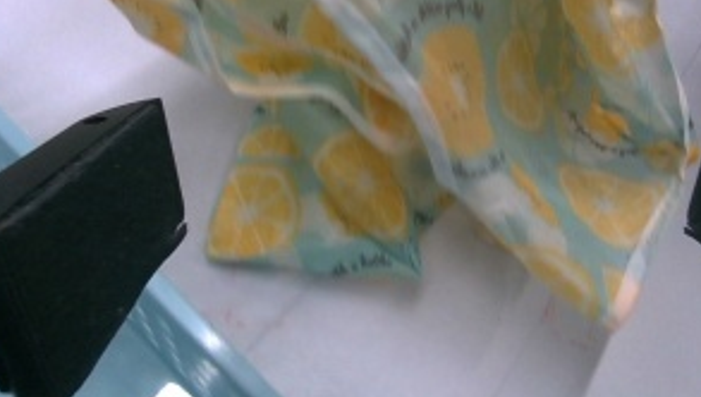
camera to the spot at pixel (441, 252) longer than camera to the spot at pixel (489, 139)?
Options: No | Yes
Yes

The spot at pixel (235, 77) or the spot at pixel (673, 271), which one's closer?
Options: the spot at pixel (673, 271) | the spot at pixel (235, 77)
the spot at pixel (235, 77)

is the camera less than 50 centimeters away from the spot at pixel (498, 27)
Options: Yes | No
Yes

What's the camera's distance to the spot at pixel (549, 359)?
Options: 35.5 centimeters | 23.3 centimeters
23.3 centimeters

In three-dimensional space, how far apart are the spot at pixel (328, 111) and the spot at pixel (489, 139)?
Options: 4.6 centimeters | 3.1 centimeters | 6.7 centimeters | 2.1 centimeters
6.7 centimeters

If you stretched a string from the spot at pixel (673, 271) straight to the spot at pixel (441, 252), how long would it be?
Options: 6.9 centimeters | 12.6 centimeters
12.6 centimeters

